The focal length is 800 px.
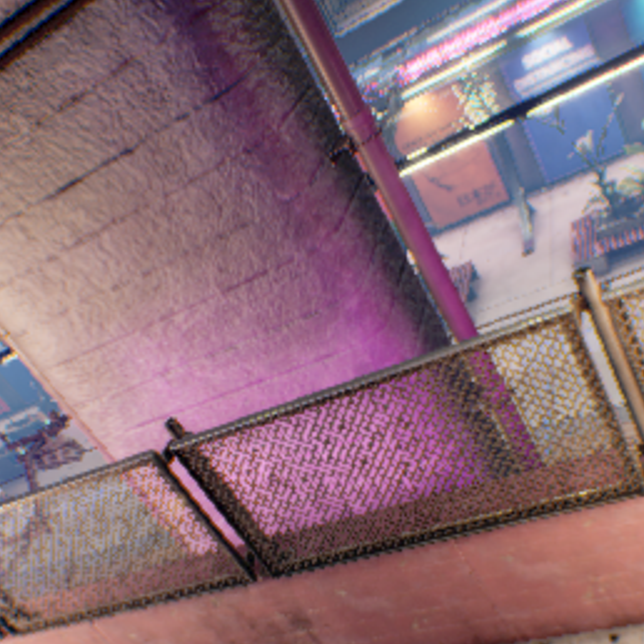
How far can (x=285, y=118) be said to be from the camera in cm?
569

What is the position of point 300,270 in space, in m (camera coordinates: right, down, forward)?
(-0.15, -0.32, 5.82)

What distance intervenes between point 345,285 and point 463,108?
71.8 ft

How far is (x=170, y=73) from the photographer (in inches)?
209

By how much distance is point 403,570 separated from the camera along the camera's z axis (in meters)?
4.80

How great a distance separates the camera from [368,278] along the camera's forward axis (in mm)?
6047

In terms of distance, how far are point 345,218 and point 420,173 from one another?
22.3 m

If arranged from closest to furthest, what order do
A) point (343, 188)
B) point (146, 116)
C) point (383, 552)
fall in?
point (383, 552)
point (146, 116)
point (343, 188)

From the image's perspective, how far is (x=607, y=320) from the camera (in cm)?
382

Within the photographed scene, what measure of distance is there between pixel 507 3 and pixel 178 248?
1481cm

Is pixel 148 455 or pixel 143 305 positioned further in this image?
pixel 143 305

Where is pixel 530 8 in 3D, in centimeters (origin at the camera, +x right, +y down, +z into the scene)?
(591, -863, 2438)

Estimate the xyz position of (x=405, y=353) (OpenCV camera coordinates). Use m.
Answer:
(0.65, 0.28, 6.24)

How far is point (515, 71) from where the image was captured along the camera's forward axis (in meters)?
25.6

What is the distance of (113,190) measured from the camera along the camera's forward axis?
19.1 ft

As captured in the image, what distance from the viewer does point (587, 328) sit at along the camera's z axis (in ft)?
62.7

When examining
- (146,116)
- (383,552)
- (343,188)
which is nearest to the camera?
(383,552)

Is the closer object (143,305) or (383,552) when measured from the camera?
(383,552)

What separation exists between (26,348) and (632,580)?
5.07 m

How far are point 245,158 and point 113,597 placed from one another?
3.21 m

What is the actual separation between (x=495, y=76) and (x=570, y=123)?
8.98 feet

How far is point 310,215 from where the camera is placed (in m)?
5.70

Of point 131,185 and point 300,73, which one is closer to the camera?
point 131,185
